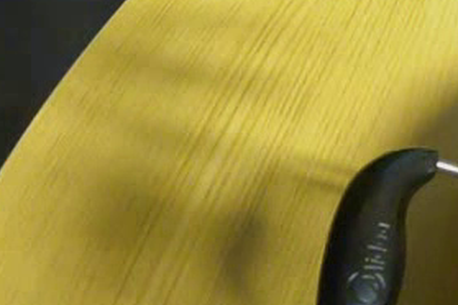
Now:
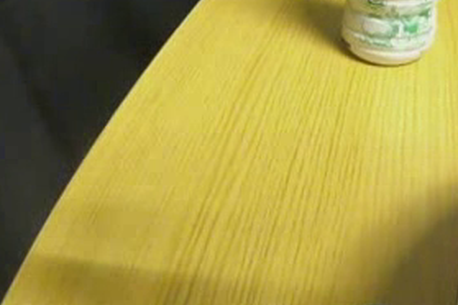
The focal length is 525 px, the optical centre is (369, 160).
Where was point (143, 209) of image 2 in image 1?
[211, 15]
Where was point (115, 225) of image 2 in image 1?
[182, 26]
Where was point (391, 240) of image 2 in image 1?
[436, 87]
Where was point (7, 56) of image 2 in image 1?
out of view
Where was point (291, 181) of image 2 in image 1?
[357, 16]
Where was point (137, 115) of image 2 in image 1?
out of view
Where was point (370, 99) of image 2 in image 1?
out of view
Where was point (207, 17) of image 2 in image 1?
out of view
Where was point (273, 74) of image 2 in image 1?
out of view
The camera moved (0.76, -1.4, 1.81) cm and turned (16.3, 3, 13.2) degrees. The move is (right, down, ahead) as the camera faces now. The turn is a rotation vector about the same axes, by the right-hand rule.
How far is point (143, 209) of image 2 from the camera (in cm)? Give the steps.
In image 1: (211, 15)
Lens distortion: too large to triangulate
Depth ≈ 22.7 cm
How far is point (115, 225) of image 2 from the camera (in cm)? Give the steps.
In image 1: (182, 26)
Lens distortion: too large to triangulate
Depth ≈ 21.7 cm
